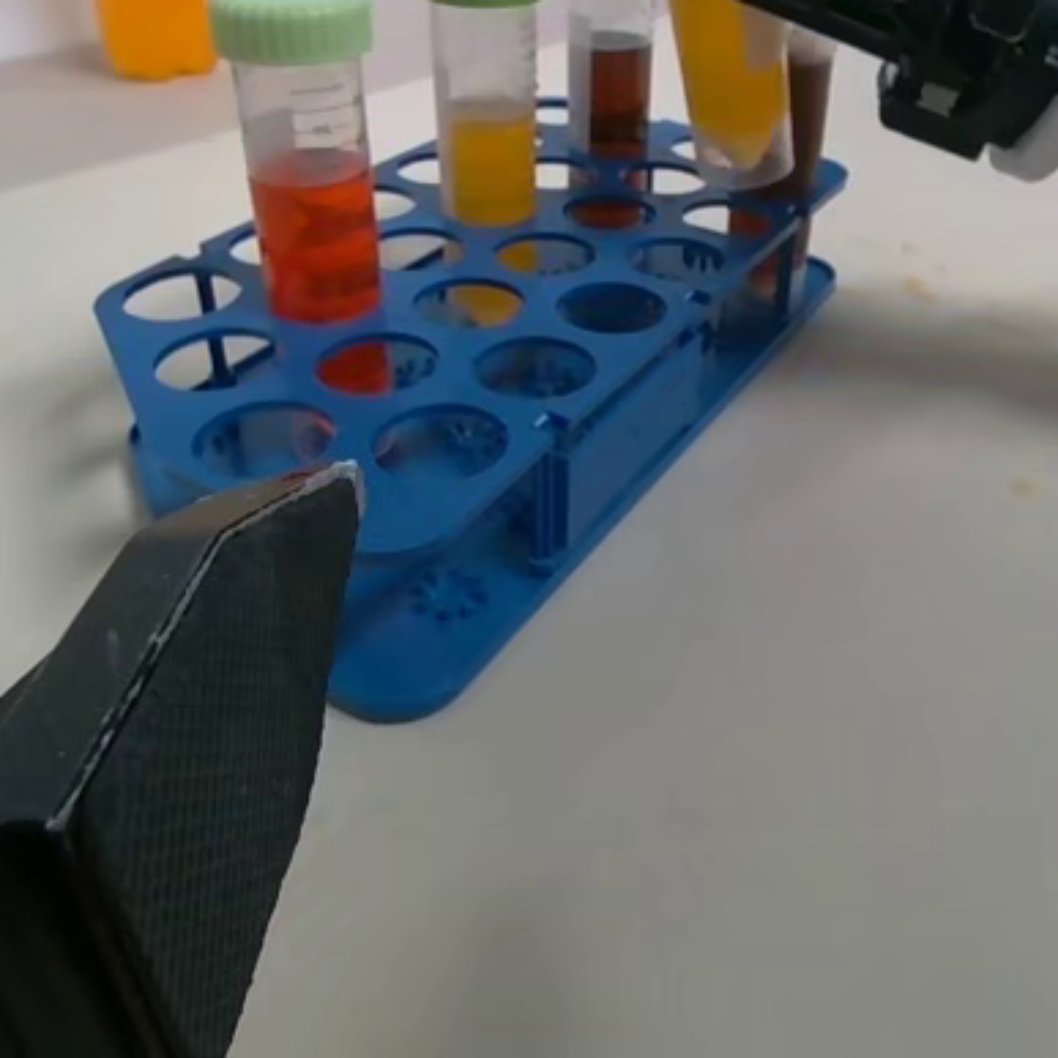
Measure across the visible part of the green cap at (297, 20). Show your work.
Real span ≈ 3.2 cm
Endpoints: (211, 20), (370, 20)
Span in pixels = 370 - 211 = 159 px
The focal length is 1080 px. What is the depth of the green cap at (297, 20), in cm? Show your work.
Distance = focal length · real span / span in pixels = 1080 · 3.2 / 159 = 21.7 cm
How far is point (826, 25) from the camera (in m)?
0.259
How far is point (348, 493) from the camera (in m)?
0.101
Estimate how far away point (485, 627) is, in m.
0.233
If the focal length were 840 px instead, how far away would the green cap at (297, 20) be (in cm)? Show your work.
Distance = focal length · real span / span in pixels = 840 · 3.2 / 159 = 16.9 cm
